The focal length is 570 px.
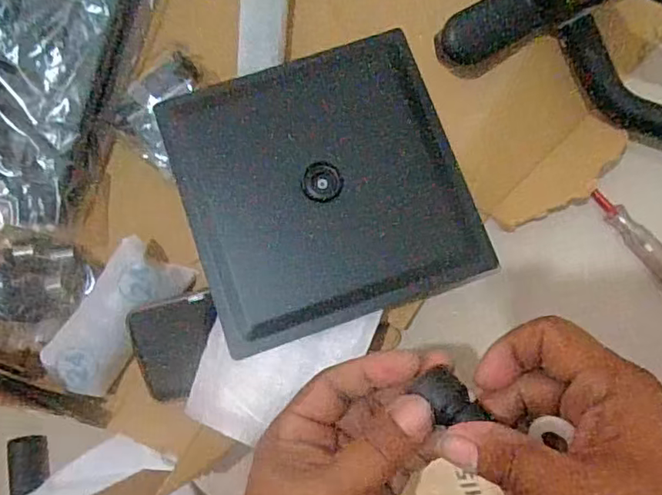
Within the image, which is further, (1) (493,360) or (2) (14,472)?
(2) (14,472)

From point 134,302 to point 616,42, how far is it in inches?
15.80

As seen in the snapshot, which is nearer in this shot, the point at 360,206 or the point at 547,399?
the point at 547,399

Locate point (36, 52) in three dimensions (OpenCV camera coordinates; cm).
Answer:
(-21.6, -14.3, 41.6)

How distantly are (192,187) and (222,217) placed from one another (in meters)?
0.029

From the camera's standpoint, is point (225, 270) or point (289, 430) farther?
point (225, 270)

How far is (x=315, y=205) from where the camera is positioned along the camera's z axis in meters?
0.403

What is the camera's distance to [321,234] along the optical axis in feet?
1.319

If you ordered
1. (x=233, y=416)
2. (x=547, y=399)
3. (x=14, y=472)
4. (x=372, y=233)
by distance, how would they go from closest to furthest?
(x=547, y=399)
(x=233, y=416)
(x=372, y=233)
(x=14, y=472)

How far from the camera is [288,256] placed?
1.307ft

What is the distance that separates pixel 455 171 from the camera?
40.9 centimetres

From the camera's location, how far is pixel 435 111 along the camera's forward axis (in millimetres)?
418

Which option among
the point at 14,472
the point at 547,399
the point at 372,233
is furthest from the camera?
the point at 14,472

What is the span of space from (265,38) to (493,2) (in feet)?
0.549

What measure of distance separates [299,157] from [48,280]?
217mm

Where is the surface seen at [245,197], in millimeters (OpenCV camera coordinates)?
(-60, -35, 399)

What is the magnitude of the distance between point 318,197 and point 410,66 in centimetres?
11.9

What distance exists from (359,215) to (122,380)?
0.757ft

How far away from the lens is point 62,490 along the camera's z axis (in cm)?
43.6

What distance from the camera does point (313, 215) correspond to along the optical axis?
40.3 cm

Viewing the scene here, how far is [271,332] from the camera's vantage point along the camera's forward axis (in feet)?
1.268

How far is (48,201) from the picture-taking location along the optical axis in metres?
0.421

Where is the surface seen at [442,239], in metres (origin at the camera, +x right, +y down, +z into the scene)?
(0.079, -0.006, 0.405)
